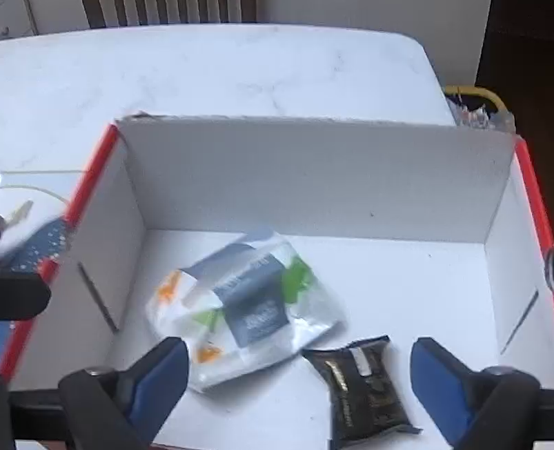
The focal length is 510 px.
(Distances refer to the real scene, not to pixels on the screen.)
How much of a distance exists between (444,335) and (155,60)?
0.470 meters

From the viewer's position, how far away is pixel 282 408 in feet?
1.005

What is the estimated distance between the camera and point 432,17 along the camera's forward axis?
1242mm

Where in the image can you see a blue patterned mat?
(38, 246)

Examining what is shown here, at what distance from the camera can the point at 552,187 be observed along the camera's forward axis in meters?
1.487

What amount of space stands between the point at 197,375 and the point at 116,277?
10.1cm

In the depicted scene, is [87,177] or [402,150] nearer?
[87,177]

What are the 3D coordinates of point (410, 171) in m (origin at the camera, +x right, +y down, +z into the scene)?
(0.091, -0.037, 0.343)

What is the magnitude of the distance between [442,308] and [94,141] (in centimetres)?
37.1

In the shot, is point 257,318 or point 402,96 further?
point 402,96

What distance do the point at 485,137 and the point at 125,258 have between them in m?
0.264

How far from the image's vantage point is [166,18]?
4.101 ft

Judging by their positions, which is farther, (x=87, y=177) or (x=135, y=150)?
(x=135, y=150)

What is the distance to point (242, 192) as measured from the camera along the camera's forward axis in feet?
1.226

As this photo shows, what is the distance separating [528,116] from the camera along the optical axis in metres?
1.736

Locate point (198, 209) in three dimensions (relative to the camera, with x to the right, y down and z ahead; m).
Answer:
(-0.060, -0.012, 0.390)

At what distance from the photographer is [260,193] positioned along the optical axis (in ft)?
1.225

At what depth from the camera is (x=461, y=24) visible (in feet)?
4.094

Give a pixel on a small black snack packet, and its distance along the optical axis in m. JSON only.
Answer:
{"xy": [365, 395], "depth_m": 0.281}
